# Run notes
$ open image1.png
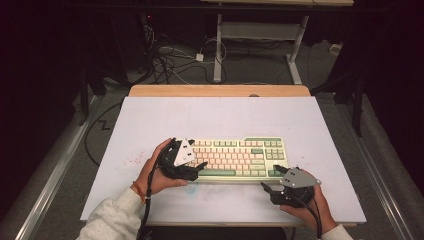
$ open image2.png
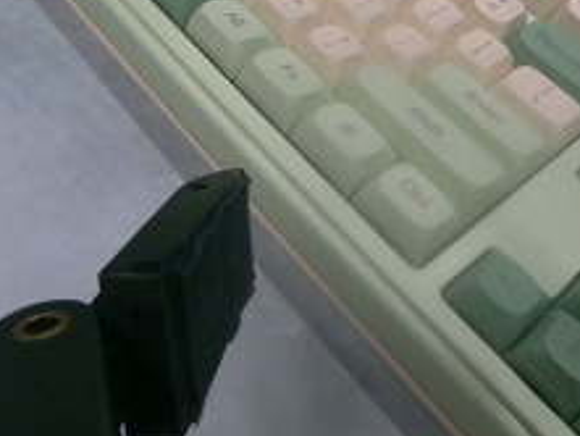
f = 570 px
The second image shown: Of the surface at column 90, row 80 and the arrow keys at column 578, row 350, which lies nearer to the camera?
Going with the arrow keys at column 578, row 350.
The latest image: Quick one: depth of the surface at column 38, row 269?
Around 0.141 metres.
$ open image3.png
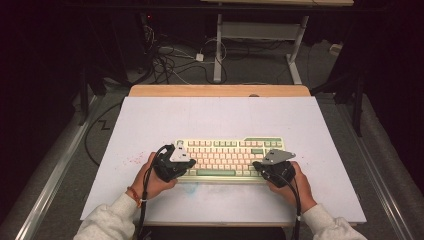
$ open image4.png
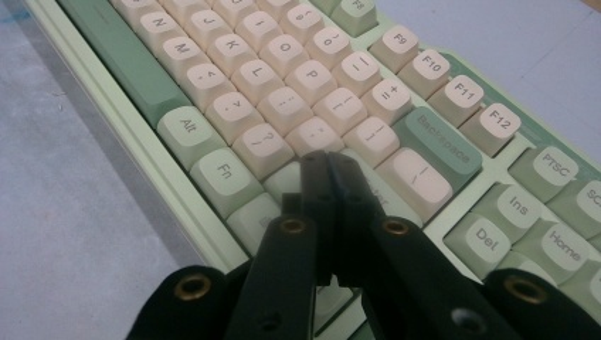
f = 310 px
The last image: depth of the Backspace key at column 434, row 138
I'd say 0.123 metres.
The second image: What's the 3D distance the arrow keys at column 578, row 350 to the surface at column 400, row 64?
Somewhere around 0.088 metres.
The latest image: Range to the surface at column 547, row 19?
0.252 metres from the camera.
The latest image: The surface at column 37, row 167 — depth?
Approximately 0.125 metres.
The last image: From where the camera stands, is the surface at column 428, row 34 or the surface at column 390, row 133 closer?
Closer: the surface at column 390, row 133
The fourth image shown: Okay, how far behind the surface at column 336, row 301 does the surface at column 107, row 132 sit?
Something like 0.052 metres.
